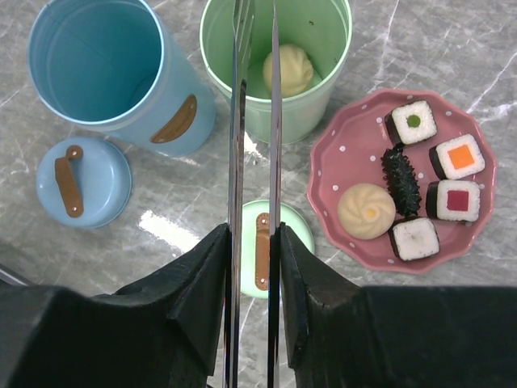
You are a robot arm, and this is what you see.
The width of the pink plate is 19 cm.
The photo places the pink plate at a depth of 35 cm.
